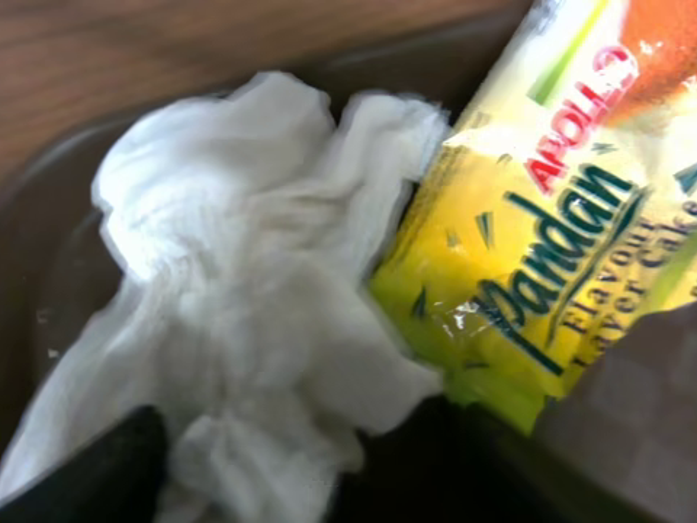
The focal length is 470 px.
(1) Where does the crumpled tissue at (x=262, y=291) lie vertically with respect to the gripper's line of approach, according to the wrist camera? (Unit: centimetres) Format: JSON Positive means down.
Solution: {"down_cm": -3.0}
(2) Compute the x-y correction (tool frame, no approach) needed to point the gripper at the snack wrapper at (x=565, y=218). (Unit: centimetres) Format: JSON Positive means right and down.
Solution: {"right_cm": 5.2, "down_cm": -3.9}
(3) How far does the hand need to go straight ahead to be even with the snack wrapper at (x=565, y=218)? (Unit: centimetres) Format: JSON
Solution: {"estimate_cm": 1.7}
